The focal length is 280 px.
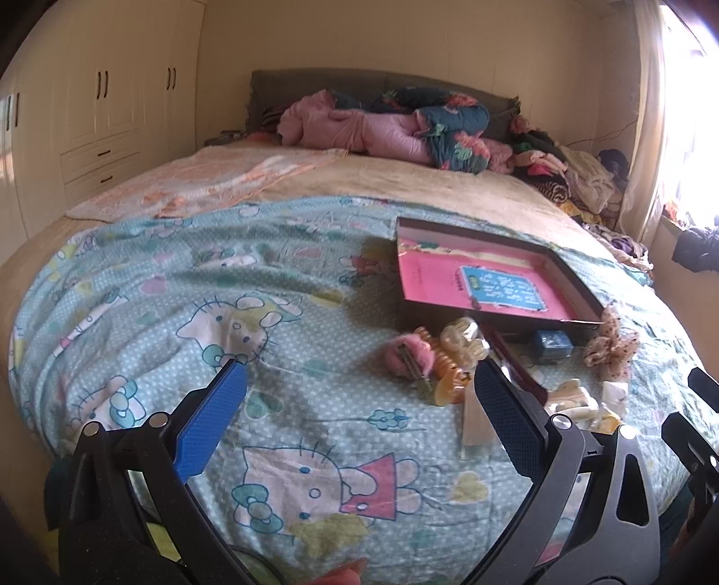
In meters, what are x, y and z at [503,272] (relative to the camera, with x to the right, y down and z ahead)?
(0.240, -0.024, 0.414)

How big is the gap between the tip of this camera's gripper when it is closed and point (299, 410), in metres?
0.093

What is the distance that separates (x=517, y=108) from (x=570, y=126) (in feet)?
2.194

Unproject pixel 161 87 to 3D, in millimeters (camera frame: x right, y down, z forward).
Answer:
(-1670, -1683, 1429)

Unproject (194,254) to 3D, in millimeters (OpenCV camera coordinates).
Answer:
(-226, -44, 333)

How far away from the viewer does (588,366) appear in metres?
0.247

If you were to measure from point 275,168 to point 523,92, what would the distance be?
89.97 inches

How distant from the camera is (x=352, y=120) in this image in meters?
1.208

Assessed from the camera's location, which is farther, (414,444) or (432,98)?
(432,98)

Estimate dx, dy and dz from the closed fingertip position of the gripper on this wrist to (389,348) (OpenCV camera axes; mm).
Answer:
(26, 17, 98)

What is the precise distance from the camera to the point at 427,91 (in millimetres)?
1324

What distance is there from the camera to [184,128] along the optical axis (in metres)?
1.958

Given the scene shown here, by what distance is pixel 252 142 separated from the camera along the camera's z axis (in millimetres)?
1377

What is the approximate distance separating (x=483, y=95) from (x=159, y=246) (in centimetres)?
236.4

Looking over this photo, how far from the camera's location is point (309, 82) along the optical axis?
5.584ft

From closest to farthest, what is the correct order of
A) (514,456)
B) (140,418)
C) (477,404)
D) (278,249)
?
(514,456) < (140,418) < (477,404) < (278,249)

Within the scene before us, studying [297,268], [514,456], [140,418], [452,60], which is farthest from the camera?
[452,60]

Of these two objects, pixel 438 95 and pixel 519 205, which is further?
pixel 438 95

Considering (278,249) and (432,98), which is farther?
(432,98)

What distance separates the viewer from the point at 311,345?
0.785 ft

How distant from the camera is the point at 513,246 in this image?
439 millimetres

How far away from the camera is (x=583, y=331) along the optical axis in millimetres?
251

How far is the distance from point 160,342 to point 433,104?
1.683 m

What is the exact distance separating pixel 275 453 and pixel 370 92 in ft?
7.277

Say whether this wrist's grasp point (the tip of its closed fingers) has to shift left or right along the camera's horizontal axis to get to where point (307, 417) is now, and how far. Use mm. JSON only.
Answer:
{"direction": "left", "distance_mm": 37}

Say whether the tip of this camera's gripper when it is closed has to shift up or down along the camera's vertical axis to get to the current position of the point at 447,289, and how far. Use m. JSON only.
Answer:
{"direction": "up", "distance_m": 0.031}

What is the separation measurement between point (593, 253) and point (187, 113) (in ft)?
10.368
